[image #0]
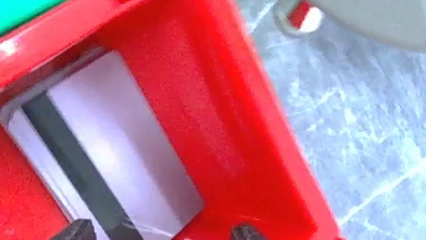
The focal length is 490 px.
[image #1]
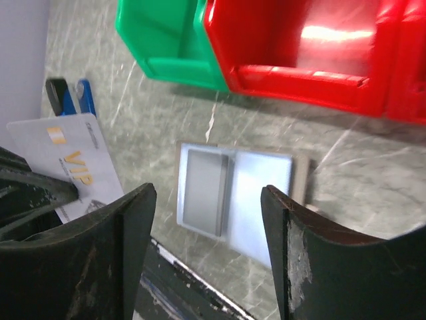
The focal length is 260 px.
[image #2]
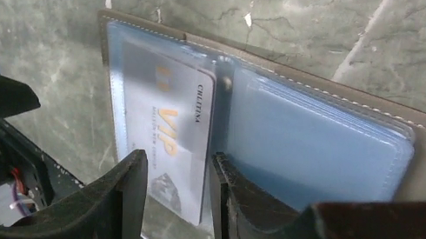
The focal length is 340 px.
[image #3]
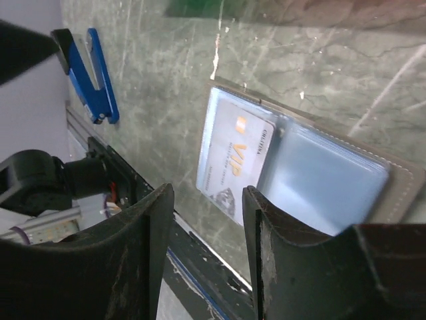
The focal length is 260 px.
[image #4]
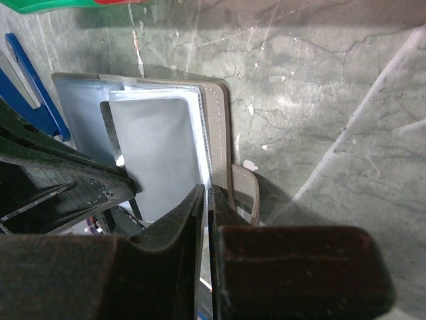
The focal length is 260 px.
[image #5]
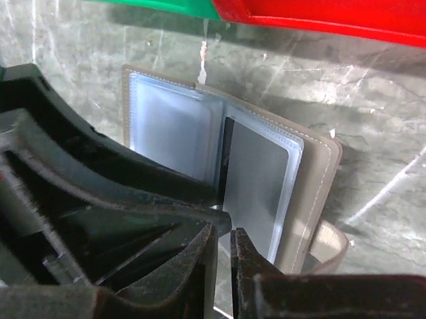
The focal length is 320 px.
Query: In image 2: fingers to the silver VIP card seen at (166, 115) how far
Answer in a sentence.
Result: From the end effector fingertips to the silver VIP card seen at (166, 115) it is 2.1 cm.
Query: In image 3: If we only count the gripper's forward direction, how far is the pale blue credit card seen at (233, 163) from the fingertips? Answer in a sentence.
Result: Along where the gripper points, the separation between its tips and the pale blue credit card seen at (233, 163) is 4.2 cm.
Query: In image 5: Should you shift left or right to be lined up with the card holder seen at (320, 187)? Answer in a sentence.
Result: Measured against the claw, the card holder seen at (320, 187) lies right.
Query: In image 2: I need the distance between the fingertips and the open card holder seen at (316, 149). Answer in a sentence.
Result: From the fingertips, the distance to the open card holder seen at (316, 149) comes to 5.8 cm.
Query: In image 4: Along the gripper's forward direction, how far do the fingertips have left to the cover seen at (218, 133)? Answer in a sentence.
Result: Along the gripper's pointing direction, the cover seen at (218, 133) lies ahead of the fingertips by 0.7 cm.
